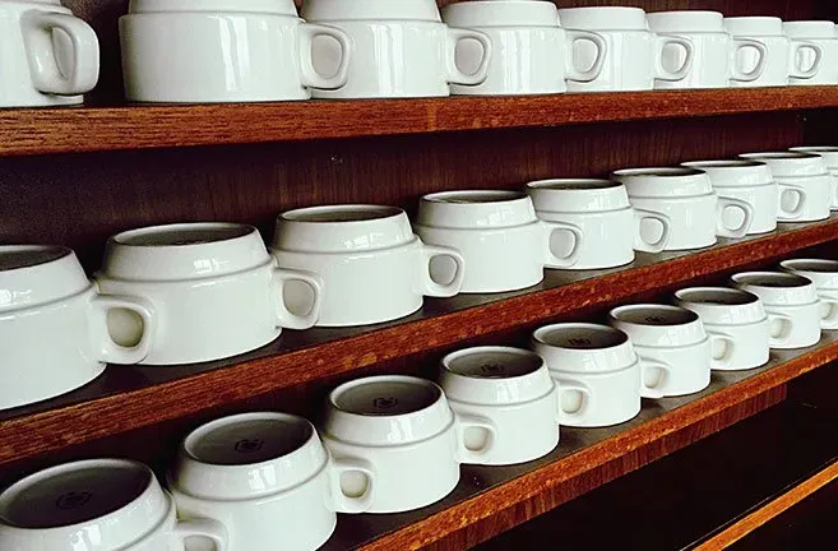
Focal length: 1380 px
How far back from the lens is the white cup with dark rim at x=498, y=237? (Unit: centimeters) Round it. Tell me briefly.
Somewhere near 80 centimeters.
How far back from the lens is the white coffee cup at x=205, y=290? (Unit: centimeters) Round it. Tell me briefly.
Somewhere near 68 centimeters.
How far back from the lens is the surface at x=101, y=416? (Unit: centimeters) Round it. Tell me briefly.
Somewhere near 64 centimeters.
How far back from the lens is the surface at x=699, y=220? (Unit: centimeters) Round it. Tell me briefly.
Somewhere near 92 centimeters.
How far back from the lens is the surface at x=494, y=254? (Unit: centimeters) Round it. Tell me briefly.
Somewhere near 80 centimeters.
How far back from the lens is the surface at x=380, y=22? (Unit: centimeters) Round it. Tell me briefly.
Somewhere near 71 centimeters.
